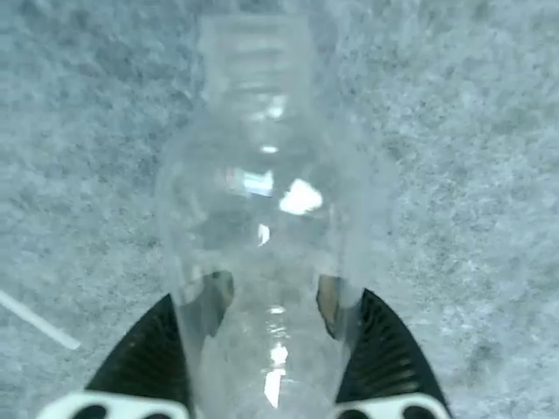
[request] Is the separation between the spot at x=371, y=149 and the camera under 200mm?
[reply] yep
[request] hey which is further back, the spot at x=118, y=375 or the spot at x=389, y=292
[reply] spot at x=389, y=292
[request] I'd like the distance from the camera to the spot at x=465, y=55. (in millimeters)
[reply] 107
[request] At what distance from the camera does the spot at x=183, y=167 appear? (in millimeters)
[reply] 132
